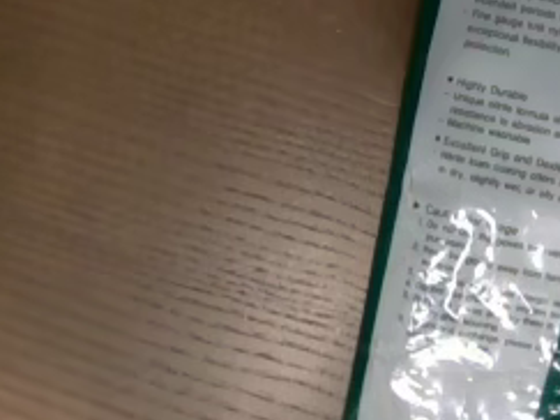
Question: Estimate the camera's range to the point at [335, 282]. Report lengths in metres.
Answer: It's about 0.217 m away.

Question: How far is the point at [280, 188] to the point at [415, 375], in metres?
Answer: Looks like 0.064 m.

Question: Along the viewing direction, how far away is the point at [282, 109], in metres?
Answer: That's 0.209 m.

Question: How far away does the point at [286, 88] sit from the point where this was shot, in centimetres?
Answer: Depth: 20.7 cm.

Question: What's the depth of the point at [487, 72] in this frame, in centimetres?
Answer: 18.2 cm from the camera.

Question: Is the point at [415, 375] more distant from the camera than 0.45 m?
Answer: nope

